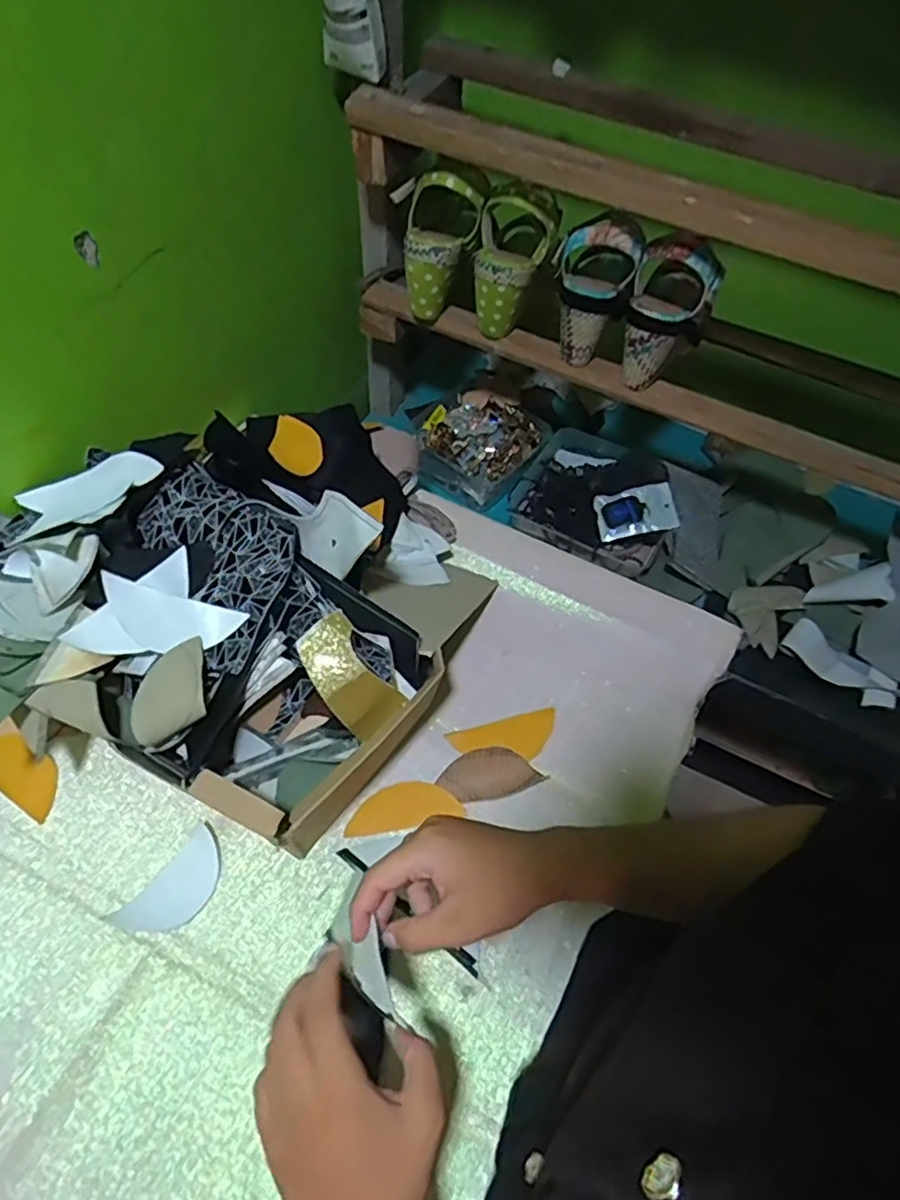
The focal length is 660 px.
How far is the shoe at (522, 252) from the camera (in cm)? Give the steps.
Edge pixels: (527, 184), (497, 340)
True span parallel to the image plane ≈ 16.9 cm
Span in the image = √((527 − 497)² + (340 − 184)²) = 159 px
Distance = focal length × true span / span in the image = 660 × 16.9 / 159 = 70.2 cm
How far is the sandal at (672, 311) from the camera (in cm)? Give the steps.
Edge pixels: (694, 236), (637, 392)
True span parallel to the image plane ≈ 17.0 cm
Span in the image = √((694 − 637)² + (392 − 236)²) = 166 px
Distance = focal length × true span / span in the image = 660 × 17.0 / 166 = 67.6 cm
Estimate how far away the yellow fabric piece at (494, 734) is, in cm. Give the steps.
Edge pixels: (448, 742), (555, 714)
True span parallel to the image plane ≈ 10.4 cm
Span in the image = √((555 − 448)² + (742 − 714)²) = 111 px
Distance = focal length × true span / span in the image = 660 × 10.4 / 111 = 61.8 cm
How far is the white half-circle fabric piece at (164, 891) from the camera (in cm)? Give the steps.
Edge pixels: (214, 830), (119, 929)
True span parallel to the image plane ≈ 11.0 cm
Span in the image = √((214 − 119)² + (929 − 830)²) = 137 px
Distance = focal length × true span / span in the image = 660 × 11.0 / 137 = 53.0 cm
